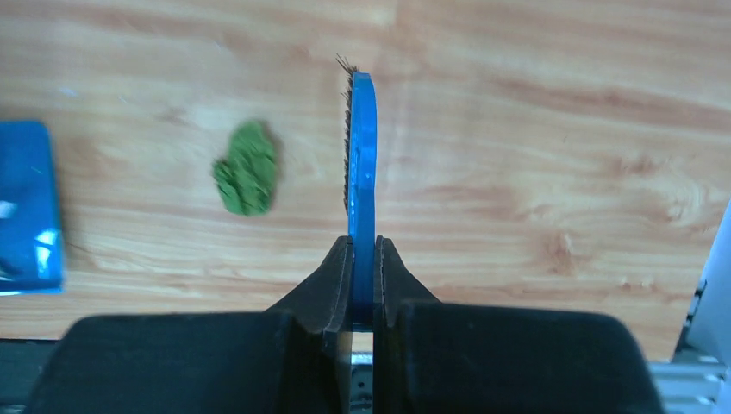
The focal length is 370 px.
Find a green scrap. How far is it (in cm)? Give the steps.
Position in the image: (245, 172)
Edge pixels: (241, 126), (248, 216)
Size in the image = sqrt((248 - 241)^2 + (216 - 126)^2) = 90 px
Real size: about 7.1 cm
Distance from the camera = focal length * real size / size in the image = 370 * 7.1 / 90 = 29.2 cm
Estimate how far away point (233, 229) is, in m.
0.310
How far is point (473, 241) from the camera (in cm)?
33.5
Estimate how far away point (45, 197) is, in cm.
28.0
